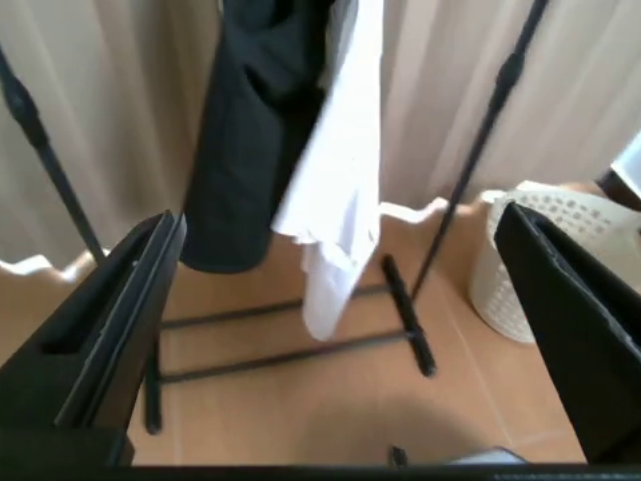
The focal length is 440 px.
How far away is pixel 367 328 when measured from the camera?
4.163 ft

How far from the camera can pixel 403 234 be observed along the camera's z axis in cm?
146.3

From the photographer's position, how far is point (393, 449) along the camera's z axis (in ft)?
3.447

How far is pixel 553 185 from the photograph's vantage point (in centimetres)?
141.5

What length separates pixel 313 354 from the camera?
119.2cm

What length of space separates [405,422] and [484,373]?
271mm

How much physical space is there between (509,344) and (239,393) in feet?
2.553

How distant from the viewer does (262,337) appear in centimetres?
122.4

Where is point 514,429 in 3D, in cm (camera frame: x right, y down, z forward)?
(49.8, 48.5, 111.6)

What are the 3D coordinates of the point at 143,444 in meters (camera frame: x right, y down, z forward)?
(-0.425, 0.489, 1.019)

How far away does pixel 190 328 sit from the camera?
1.217 m

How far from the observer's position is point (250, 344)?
1.207m

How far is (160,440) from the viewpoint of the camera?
1.029 metres

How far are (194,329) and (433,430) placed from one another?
0.696 m

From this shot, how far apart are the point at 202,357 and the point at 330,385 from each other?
1.168 feet

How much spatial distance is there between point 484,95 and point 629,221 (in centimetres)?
50.8

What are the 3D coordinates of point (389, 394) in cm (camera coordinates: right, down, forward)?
(18.2, 40.9, 115.4)

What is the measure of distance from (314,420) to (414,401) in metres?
0.271
